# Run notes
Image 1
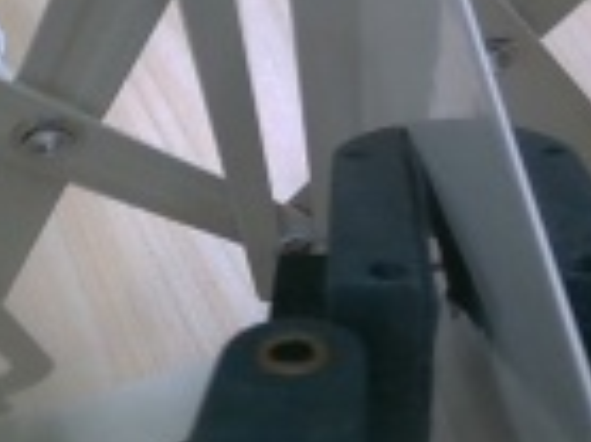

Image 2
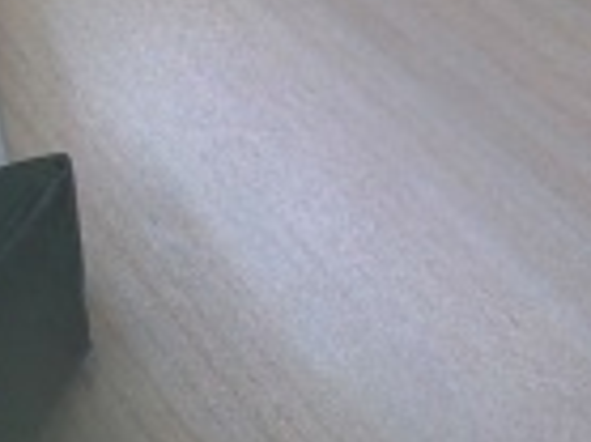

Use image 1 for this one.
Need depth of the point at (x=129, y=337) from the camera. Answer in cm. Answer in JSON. {"estimate_cm": 22.3}
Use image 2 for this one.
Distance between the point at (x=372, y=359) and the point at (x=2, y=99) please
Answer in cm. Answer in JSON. {"estimate_cm": 5.8}
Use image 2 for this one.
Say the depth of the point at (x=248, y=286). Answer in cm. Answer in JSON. {"estimate_cm": 10.7}
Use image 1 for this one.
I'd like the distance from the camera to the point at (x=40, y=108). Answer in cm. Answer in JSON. {"estimate_cm": 11.1}
